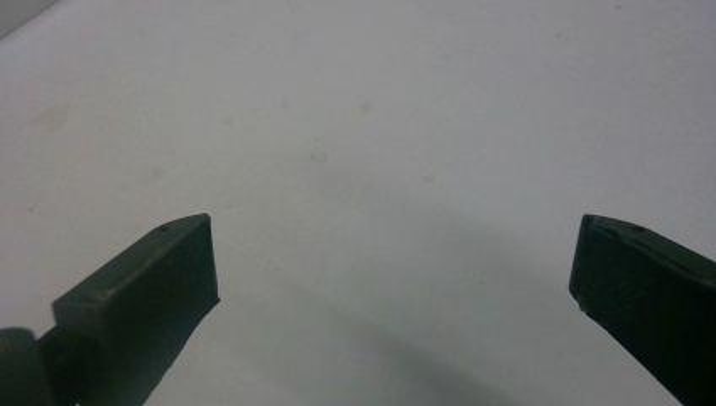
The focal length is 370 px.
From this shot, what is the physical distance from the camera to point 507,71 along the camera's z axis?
0.220 m

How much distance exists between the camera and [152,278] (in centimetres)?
6.6

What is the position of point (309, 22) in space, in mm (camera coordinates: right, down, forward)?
(-33, -125, 255)

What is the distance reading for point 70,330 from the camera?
5.5cm

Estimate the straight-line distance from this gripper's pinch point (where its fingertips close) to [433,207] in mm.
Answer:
70

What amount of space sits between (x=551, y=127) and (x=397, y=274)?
11.9 centimetres

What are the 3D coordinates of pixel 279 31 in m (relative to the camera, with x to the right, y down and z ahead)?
(-0.054, -0.118, 0.251)

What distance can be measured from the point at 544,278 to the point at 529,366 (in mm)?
37

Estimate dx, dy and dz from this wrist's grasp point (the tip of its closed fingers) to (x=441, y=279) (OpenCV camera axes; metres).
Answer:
(0.028, 0.027, 0.046)

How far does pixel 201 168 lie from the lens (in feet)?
0.643

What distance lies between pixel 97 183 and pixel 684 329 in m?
0.238

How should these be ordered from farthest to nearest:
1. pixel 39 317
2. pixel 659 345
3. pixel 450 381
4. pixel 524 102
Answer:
pixel 524 102 > pixel 39 317 > pixel 450 381 > pixel 659 345

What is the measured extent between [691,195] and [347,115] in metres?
0.174

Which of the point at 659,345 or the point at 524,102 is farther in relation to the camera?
the point at 524,102

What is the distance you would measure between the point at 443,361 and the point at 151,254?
116 millimetres

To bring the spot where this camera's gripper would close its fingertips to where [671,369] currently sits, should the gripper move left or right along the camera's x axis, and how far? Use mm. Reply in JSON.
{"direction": "right", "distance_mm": 50}

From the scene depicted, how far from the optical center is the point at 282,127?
207 mm

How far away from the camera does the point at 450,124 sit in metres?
0.202

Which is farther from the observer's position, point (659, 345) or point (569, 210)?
point (569, 210)

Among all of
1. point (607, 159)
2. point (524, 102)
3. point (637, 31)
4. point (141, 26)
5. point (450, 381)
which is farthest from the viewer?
point (141, 26)

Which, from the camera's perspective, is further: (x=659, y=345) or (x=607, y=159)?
(x=607, y=159)

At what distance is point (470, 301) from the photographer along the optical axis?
0.503 feet

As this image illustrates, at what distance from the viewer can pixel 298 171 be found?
7.54 inches

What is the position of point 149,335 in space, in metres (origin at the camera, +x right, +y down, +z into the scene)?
(-0.038, 0.024, 0.066)

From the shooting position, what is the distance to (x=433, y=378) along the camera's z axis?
0.140 meters

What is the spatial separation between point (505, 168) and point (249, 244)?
0.132 metres

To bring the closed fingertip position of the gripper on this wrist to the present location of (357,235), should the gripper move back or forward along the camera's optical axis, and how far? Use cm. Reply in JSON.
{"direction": "forward", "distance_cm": 5.9}
